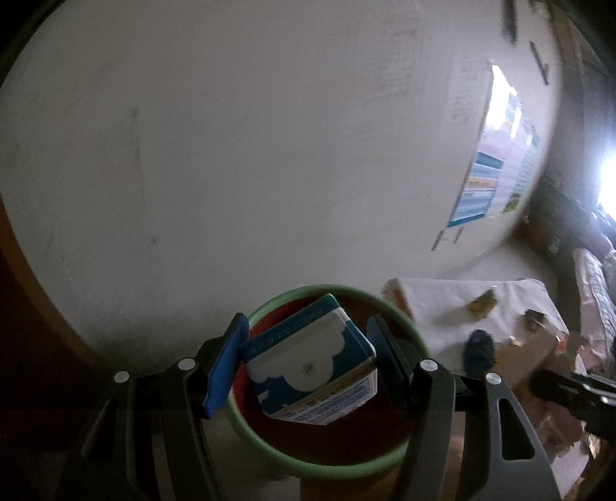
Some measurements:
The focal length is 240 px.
(1) Measure the straight-line distance from the surface at 294,256 to the surface at 442,205. I need it in centimetres.
Solution: About 47.3 centimeters.
(2) Estimate depth: the surface at 241,426. I need it in centimetres.
Solution: About 17.6 centimeters.
(3) Figure out whether the surface at 450,254 or the surface at 442,205 is nearer the camera.
Solution: The surface at 442,205.
(4) How much farther from the viewer is the surface at 469,242 than the surface at 131,345 (centimetres)?
Solution: About 57.0 centimeters.
(5) Tell me how far into the scene the surface at 402,309 sits, measured from the camera. I need it in centimetres.
Solution: About 35.9 centimeters.
(6) Determine the distance from the surface at 241,426 to the surface at 131,345. I need it in centimetres.
Solution: About 36.0 centimeters.
(7) What's the distance to the surface at 294,256 from the camera position (centimetres)?
Solution: About 44.1 centimeters.
